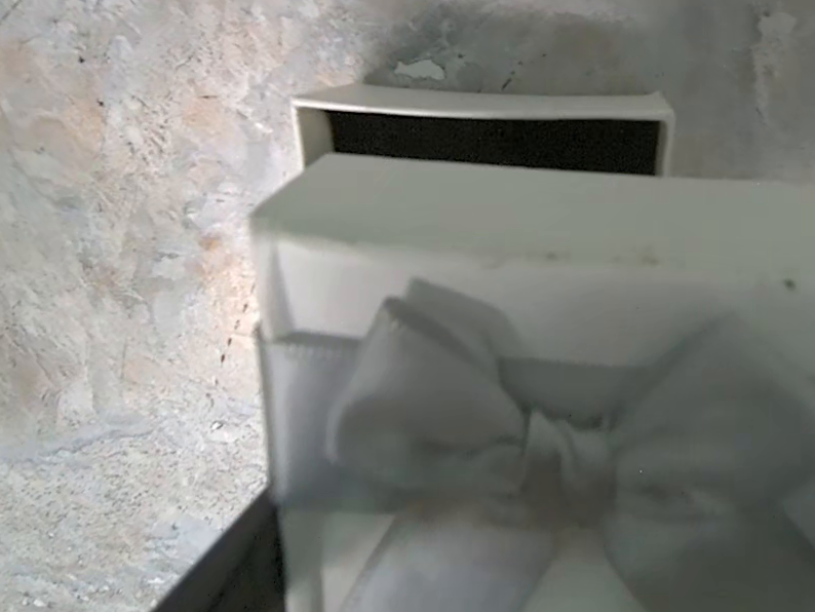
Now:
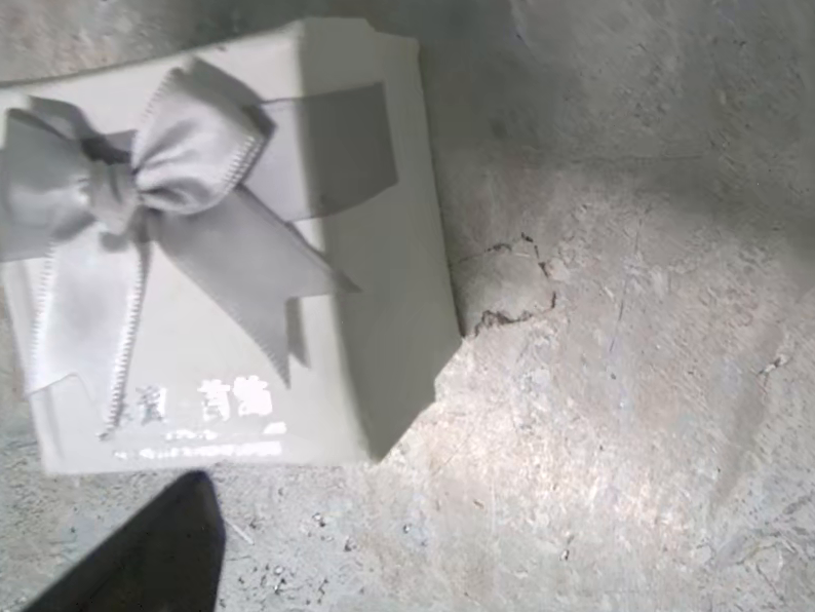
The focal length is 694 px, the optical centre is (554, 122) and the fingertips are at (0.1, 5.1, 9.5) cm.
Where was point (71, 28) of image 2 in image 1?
[243, 0]
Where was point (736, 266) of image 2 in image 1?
out of view
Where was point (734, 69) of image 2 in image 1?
out of view
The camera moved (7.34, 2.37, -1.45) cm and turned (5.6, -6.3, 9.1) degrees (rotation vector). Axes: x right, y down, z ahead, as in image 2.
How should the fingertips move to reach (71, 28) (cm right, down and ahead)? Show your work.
Match in image 1: (243, 0)
Lens distortion: small
With the camera's turn undone = (243, 0) rotated by (-5.6, 6.3, -9.1) degrees = (324, 114)
Disparity in x = 324 - 71 = 253 px
Pixels from centre = 324 - 554 = -230 px
Depth = (focal length · move right - pixels from centre · move ahead) / disparity = (694 · 7.34 - (-230) · (-1.45)) / 253 = (5093.96 - 333.5) / 253 = 4760.46 / 253 = 18.8 cm
Right of the camera ≈ -13.2 cm
Down from the camera ≈ -2.4 cm
From the fingertips = (right, down, depth) - fingertips = (-13.2, -2.4, 18.8) - (0.1, 5.1, 9.5) = (-13.3, -7.5, 9.3) cm
Between the fingers? no
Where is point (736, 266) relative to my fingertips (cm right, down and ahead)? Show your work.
Match in image 1: out of view, so can't triangulate
Depth ≈ 16.4 cm
Right of the camera ≈ 4.3 cm
Down from the camera ≈ 3.2 cm
From the fingertips = (right, down, depth) - fingertips = (4.3, 3.2, 16.4) - (0.1, 5.1, 9.5) = (4.2, -1.9, 6.9) cm
Between the fingers? no
